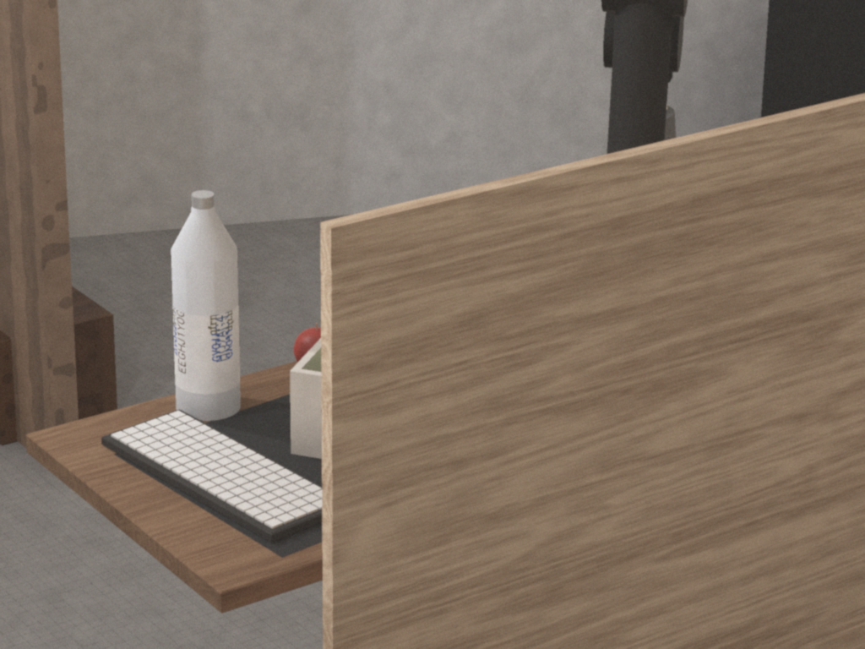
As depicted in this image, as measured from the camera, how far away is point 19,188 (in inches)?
191.55

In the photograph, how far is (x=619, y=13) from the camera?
3.28 m

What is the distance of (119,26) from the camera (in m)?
6.04

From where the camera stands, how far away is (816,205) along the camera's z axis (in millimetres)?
2901

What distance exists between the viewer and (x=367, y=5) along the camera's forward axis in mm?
6188

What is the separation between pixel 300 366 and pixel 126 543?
1.65 m

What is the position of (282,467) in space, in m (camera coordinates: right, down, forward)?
(-0.193, 0.185, 3.173)

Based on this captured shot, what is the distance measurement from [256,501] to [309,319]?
2696 millimetres

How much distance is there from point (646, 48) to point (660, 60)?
28 millimetres

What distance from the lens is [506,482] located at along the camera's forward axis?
2758 millimetres

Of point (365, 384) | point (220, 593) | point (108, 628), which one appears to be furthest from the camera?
point (108, 628)

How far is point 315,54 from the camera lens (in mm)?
6204

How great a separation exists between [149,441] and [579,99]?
3.37m

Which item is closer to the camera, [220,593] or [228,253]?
[220,593]

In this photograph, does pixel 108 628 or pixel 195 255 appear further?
pixel 108 628

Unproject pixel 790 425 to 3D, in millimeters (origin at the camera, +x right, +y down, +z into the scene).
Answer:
(437, 123, 3008)

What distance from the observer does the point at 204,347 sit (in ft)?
10.80
